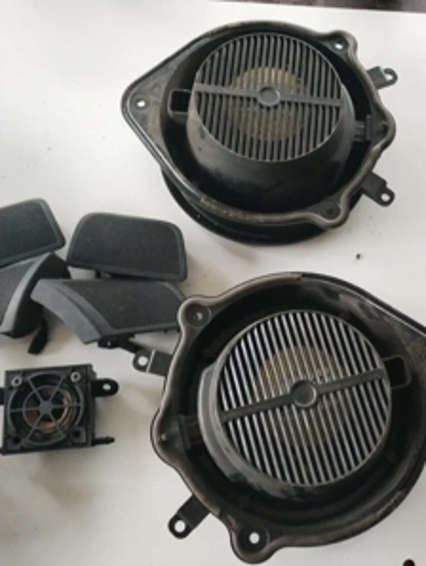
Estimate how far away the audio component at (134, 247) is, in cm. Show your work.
Edges: (70, 239), (186, 254)
True span ≈ 9.9 cm
Span in pixels = √((186 − 70)² + (254 − 239)²) = 117 px
Focal length ≈ 570 px
Distance = focal length × true span ÷ span in pixels = 570 × 9.9 ÷ 117 = 48.2 cm
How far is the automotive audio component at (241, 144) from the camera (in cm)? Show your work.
Edges: (126, 120), (395, 122)
True span ≈ 23.6 cm
Span in pixels = √((395 − 126)² + (122 − 120)²) = 269 px
Distance = focal length × true span ÷ span in pixels = 570 × 23.6 ÷ 269 = 50.0 cm
